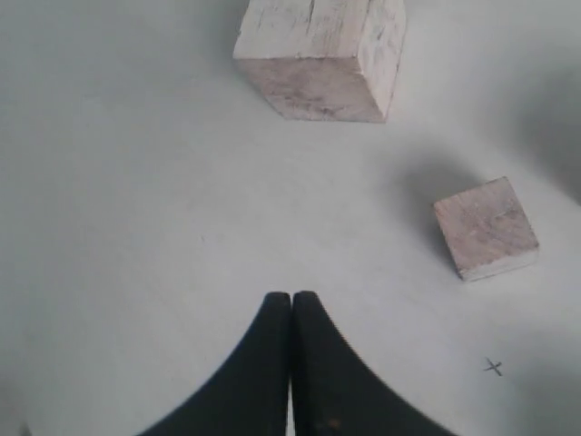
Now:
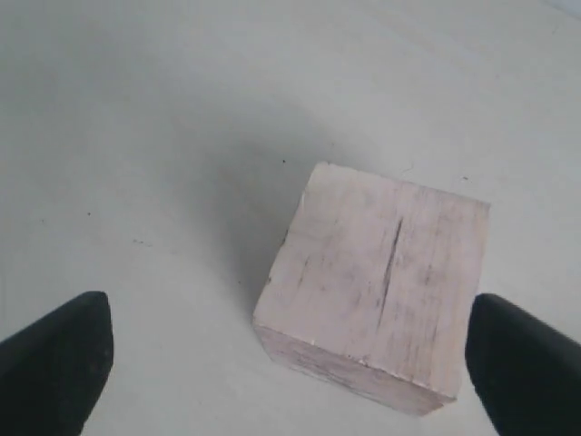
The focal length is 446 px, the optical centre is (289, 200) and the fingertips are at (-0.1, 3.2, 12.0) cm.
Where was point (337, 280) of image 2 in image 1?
[281, 17]
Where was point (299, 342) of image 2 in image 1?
[264, 63]
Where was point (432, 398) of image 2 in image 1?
[348, 69]
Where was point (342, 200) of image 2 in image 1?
out of view
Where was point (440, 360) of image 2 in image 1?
[345, 37]
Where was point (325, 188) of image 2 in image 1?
out of view
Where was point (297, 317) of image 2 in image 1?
[258, 47]
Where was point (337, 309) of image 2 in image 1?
[281, 33]
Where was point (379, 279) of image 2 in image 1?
[307, 6]
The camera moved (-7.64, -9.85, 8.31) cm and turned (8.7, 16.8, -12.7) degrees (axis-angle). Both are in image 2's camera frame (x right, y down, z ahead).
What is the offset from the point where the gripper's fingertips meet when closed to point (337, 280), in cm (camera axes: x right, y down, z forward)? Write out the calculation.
In image 1: (281, 17)
Lens distortion: small
With the camera's turn undone = (281, 17) rotated by (-8.7, -16.8, 12.7) degrees = (184, 75)
Parallax in y = 75 - 280 = -205 px
Pixels from centre = 75 - 200 = -125 px
Depth = (focal length * move down - pixels from centre * move ahead) / parallax = (446 * (-9.85) - (-125) * 8.31) / (-205) = (-4393.1 - (-1038.75)) / (-205) = -3354.35 / (-205) = 16.4 cm
Right of the camera = (x - centre x) * depth / focal length = (337 - 289) * 16.4 / 446 = 1.8 cm
Down from the camera = (y - centre y) * depth / focal length = (280 - 200) * 16.4 / 446 = 2.9 cm
From the fingertips = (right, down, depth) - fingertips = (1.8, 2.9, 16.4) - (-0.1, 3.2, 12.0) = (1.9, -0.3, 4.4) cm
Between the fingers? no
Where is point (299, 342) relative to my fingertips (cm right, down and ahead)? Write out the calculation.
In image 1: (264, 63)
Lens distortion: small
With the camera's turn undone = (264, 63) rotated by (-8.7, -16.8, 12.7) degrees = (156, 112)
Parallax in y = 112 - 342 = -230 px
Pixels from centre = 112 - 200 = -88 px
Depth = (focal length * move down - pixels from centre * move ahead) / parallax = (446 * (-9.85) - (-88) * 8.31) / (-230) = (-4393.1 - (-731.28)) / (-230) = -3661.82 / (-230) = 15.9 cm
Right of the camera = (x - centre x) * depth / focal length = (299 - 289) * 15.9 / 446 = 0.4 cm
Down from the camera = (y - centre y) * depth / focal length = (342 - 200) * 15.9 / 446 = 5.1 cm
From the fingertips = (right, down, depth) - fingertips = (0.4, 5.1, 15.9) - (-0.1, 3.2, 12.0) = (0.5, 1.9, 3.9) cm
Between the fingers? no
